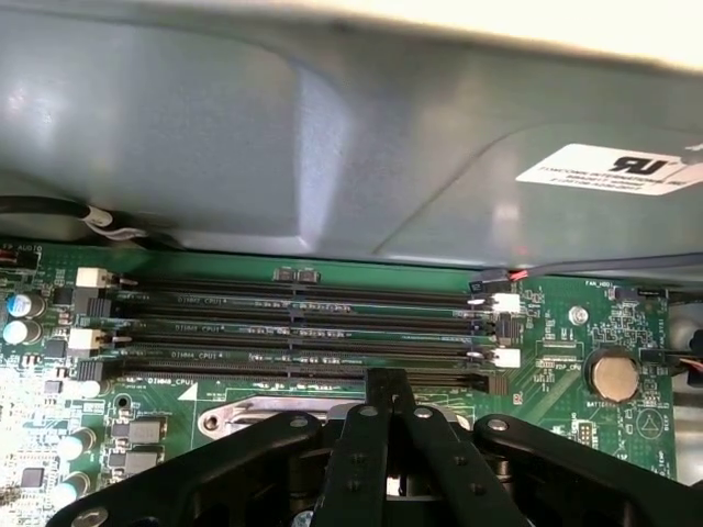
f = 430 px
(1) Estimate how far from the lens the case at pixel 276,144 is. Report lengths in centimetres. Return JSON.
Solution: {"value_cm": 8}
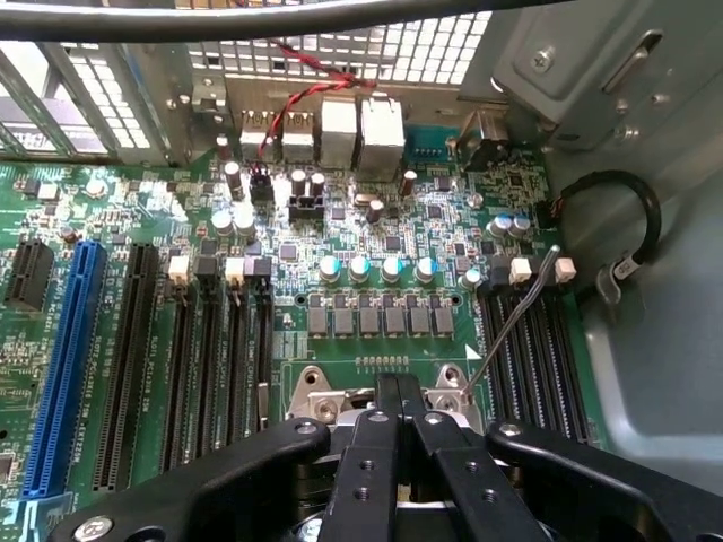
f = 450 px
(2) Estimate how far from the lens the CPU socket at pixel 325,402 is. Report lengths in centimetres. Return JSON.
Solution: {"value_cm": 16}
